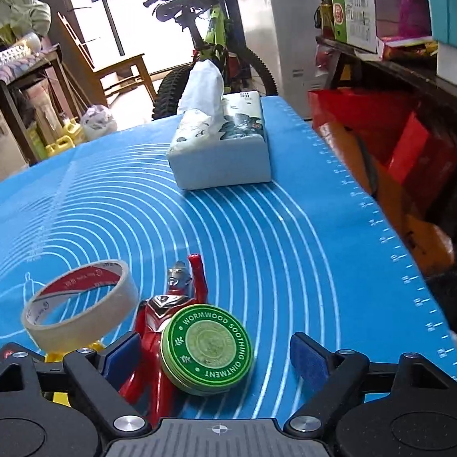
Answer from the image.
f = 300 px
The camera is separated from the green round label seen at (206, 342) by 151 millimeters.
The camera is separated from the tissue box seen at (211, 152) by 249 millimeters.
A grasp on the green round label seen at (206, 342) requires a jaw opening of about 47 millimeters.
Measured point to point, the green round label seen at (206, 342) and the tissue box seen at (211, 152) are 170 millimeters apart.
